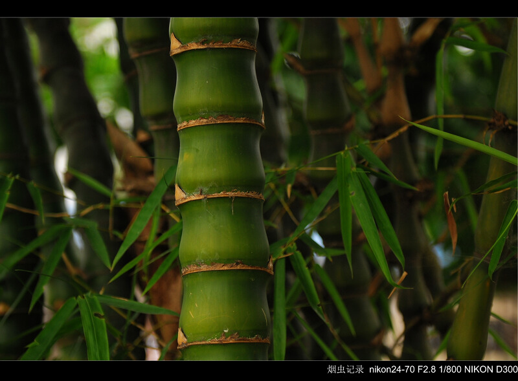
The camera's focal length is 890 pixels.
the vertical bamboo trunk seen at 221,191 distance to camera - 75.3 cm.
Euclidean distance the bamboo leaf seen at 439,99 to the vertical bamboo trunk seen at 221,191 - 32.1 cm.
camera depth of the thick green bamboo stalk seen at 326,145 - 109.8 cm.
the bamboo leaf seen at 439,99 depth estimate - 95.6 cm.
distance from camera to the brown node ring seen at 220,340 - 73.8 cm.
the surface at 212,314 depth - 74.2 cm.
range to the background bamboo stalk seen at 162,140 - 100.2 cm.
